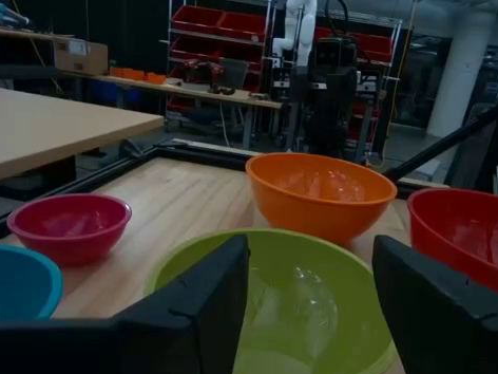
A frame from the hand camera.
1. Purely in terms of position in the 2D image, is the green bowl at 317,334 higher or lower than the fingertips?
In the 2D image, the green bowl at 317,334 appears lower than the fingertips.
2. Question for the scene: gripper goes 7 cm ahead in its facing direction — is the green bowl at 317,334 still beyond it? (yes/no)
yes
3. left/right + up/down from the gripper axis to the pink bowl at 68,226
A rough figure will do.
Aligning the claw with the pink bowl at 68,226 in gripper coordinates takes 28 cm to the left and 12 cm down.
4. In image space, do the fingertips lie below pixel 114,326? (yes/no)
No.
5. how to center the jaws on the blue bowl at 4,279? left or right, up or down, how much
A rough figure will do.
It needs 25 cm to the left and 11 cm down.
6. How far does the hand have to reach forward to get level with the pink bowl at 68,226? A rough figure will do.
Around 28 cm to go.
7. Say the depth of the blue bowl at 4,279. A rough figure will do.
28 cm.
